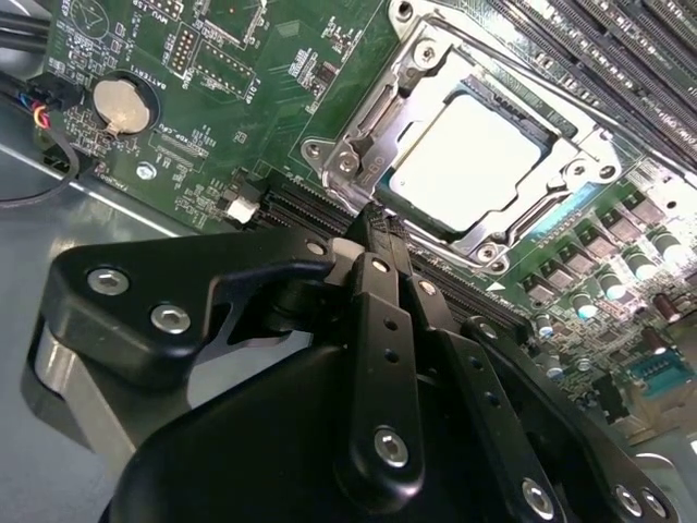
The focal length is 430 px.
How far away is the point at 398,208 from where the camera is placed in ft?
0.561

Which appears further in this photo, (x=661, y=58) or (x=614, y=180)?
(x=614, y=180)

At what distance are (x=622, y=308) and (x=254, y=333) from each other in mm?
177

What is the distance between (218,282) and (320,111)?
0.092 m

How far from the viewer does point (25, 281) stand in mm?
139

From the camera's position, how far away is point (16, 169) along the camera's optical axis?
0.535ft

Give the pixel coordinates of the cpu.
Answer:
(467, 161)

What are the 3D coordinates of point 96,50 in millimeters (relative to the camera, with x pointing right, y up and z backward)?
(-86, 72, -147)

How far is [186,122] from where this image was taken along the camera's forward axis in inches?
6.32

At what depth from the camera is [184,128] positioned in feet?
0.531

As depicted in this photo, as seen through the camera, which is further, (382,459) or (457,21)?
(457,21)

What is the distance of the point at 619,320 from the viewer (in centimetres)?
20.3

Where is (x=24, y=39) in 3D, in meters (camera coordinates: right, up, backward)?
(-0.117, 0.080, -0.156)

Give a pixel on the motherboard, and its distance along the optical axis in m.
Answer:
(234,67), 0.147 m

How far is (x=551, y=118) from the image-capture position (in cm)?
14.8

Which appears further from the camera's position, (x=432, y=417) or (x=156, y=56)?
(x=156, y=56)

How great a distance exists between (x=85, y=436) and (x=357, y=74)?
0.127 m

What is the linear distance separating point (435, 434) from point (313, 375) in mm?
25

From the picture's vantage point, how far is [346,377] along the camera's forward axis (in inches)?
3.02
